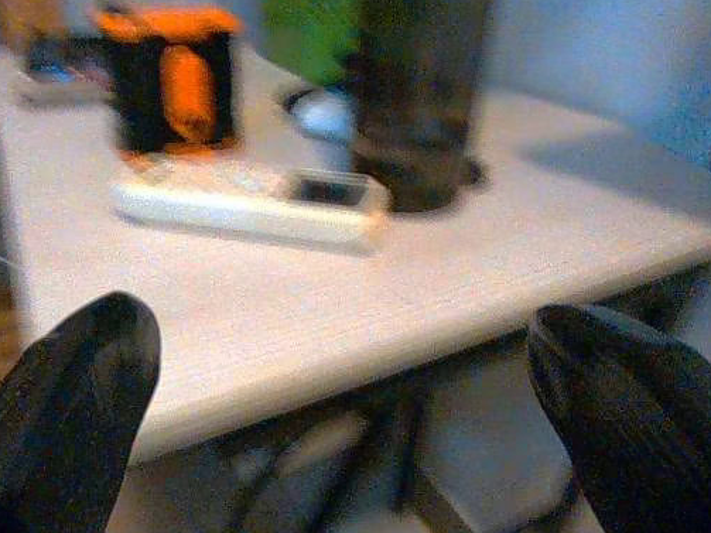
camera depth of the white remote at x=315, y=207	360 mm
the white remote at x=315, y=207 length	185 mm
